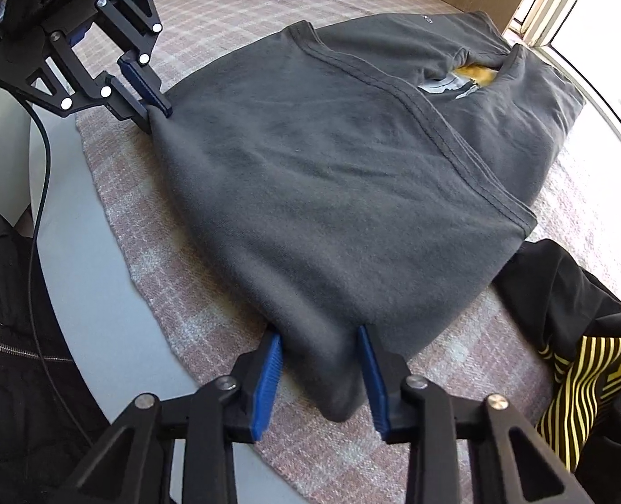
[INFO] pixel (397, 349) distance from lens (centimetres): 11.9
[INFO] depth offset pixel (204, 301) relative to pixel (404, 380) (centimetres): 7.8
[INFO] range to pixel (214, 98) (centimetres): 17.4
